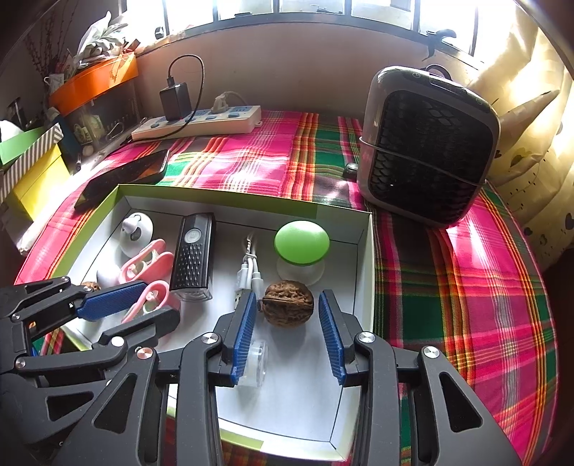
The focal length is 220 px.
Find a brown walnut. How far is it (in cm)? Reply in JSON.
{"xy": [287, 303], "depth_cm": 11.3}
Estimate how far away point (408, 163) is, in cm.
14.2
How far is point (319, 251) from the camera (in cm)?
12.5
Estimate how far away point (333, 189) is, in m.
0.210
